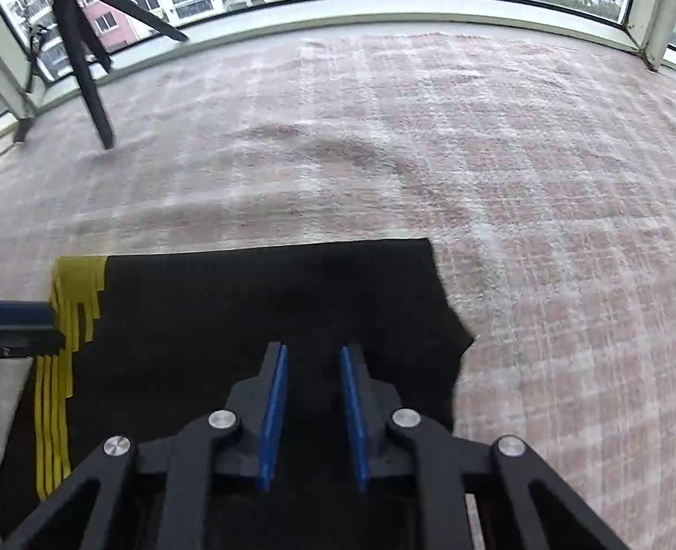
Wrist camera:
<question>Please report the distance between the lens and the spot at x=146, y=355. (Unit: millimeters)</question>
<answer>150</answer>
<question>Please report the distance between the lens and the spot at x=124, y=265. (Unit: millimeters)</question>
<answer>174</answer>
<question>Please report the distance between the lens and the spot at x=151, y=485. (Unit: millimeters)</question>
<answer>61</answer>
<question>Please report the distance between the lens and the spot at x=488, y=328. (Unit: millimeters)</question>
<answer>161</answer>
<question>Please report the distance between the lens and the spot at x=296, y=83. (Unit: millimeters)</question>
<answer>259</answer>
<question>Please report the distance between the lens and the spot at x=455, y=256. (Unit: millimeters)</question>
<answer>179</answer>
